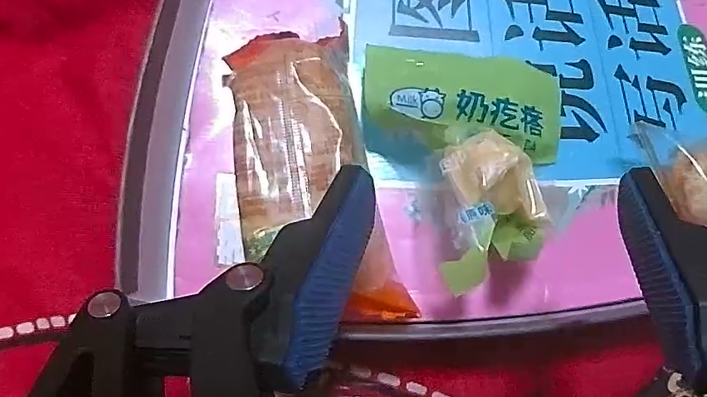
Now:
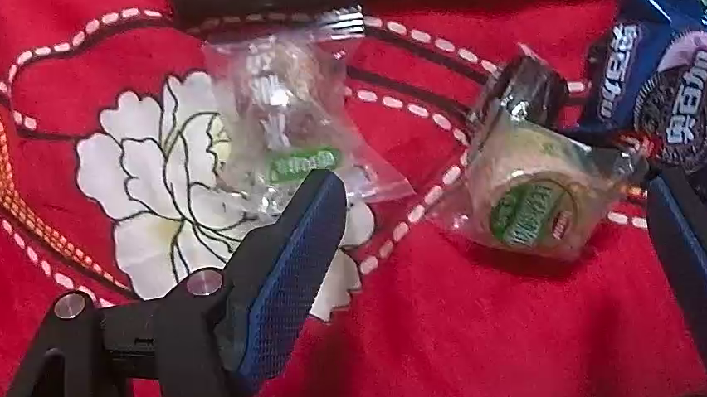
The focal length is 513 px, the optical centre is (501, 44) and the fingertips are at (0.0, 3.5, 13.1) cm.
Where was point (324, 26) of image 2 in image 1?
[335, 395]
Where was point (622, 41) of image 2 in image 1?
out of view
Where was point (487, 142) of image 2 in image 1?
out of view
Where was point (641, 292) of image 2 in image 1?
out of view
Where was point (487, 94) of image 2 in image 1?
out of view
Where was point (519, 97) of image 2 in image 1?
out of view
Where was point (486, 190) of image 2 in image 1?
out of view
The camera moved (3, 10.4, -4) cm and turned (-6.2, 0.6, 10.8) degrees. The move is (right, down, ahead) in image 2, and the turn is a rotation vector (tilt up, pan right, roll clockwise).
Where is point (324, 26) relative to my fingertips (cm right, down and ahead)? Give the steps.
Match in image 1: (335, 395)
Lens distortion: too large to triangulate
Depth ≈ 17.2 cm
Right of the camera ≈ -6.2 cm
Down from the camera ≈ -0.6 cm
From the fingertips = (right, down, depth) − fingertips = (-6.2, -0.6, 17.2) − (0.0, 3.5, 13.1) = (-6.2, -4.1, 4.1) cm
Between the fingers? no
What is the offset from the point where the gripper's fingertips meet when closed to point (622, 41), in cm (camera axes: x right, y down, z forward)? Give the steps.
Match in image 1: out of view, so can't triangulate
Depth ≈ 17.4 cm
Right of the camera = (x − centre x) × depth / focal length = (622 − 501) × 17.4 / 513 = 4.1 cm
Down from the camera = (y − centre y) × depth / focal length = (41 − 44) × 17.4 / 513 = -0.1 cm
From the fingertips = (right, down, depth) − fingertips = (4.1, -0.1, 17.4) − (0.0, 3.5, 13.1) = (4.1, -3.6, 4.3) cm
Between the fingers? no
